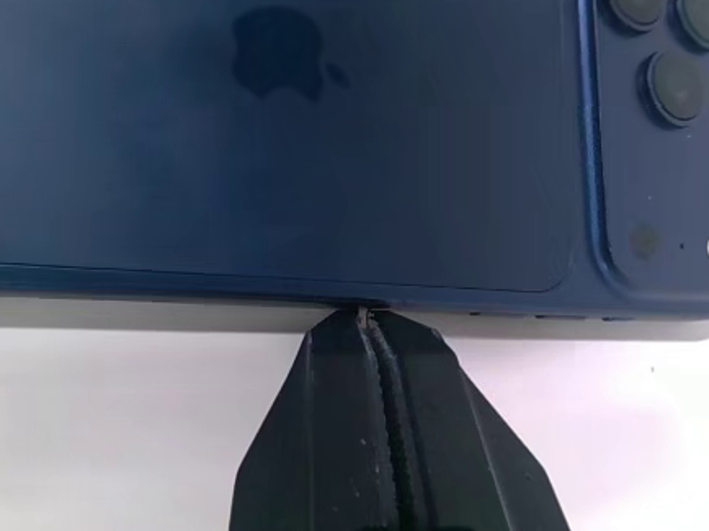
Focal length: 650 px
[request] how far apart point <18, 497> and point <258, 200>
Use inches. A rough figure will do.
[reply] Just about 2 in.
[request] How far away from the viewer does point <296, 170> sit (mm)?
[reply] Around 93 mm.
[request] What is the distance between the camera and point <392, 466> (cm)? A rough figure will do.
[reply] I'd say 6 cm.
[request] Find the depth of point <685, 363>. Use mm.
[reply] Maybe 135 mm.
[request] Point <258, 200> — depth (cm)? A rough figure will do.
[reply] The depth is 9 cm.
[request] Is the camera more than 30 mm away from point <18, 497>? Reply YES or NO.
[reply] YES
